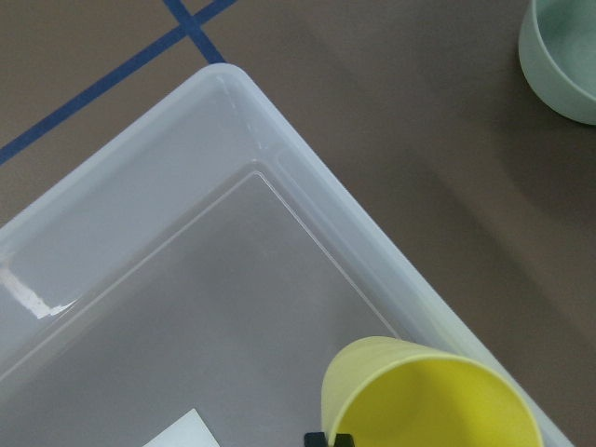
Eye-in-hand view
Query: Estimate the true distance between pixel (440, 18) and pixel (476, 213).
Result: Roughly 5.2 inches
Query: farther from camera: pixel (302, 176) than pixel (160, 236)? Write 1 for yes and 0 for no.
Result: 0
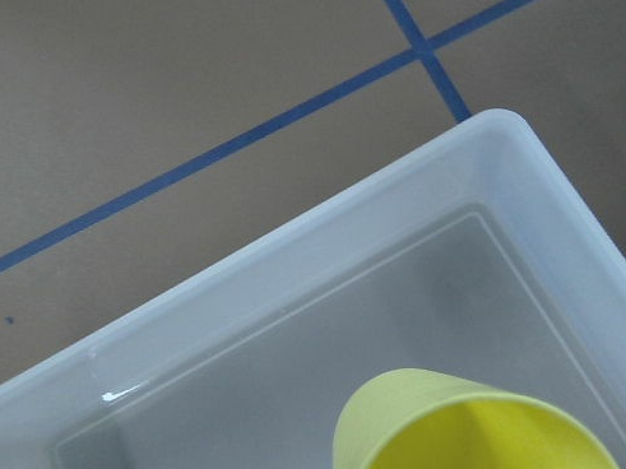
Query: Estimate the true distance between pixel (564, 199) and pixel (494, 380).
Result: Roughly 4.6 inches
Query: farther from camera: pixel (494, 380) than pixel (564, 199)? Write 1 for yes and 0 for no.
Result: 1
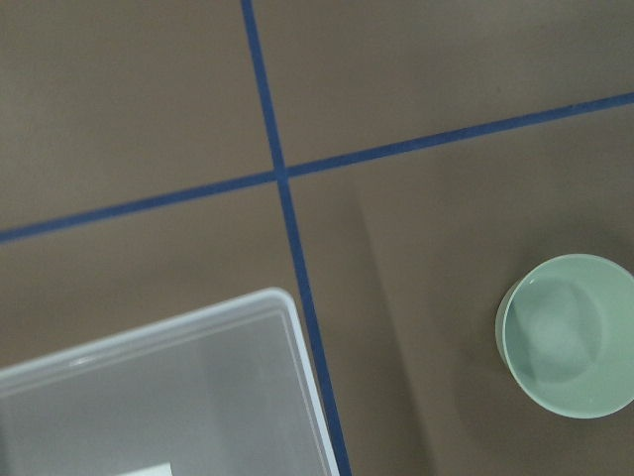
Query: Estimate the true distance between pixel (168, 198) and pixel (439, 429).
Result: Roughly 11.7 inches
